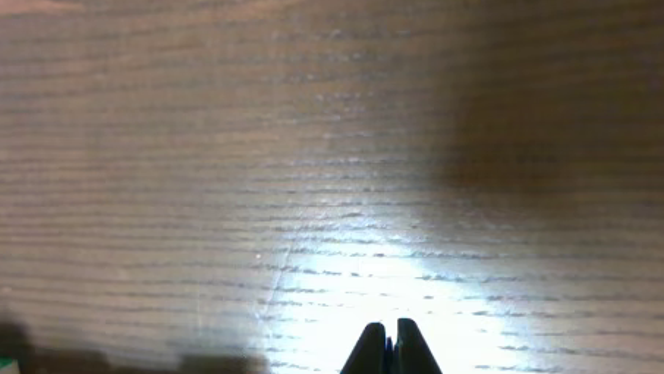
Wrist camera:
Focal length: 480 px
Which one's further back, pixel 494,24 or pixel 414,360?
pixel 494,24
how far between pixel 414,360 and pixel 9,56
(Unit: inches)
6.5
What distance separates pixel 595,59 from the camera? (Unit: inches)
4.4
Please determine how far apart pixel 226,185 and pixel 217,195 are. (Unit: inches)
0.2
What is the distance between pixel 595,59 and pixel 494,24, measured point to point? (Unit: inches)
1.1
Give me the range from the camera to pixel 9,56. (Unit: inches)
6.6
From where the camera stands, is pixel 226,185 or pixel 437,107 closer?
pixel 437,107
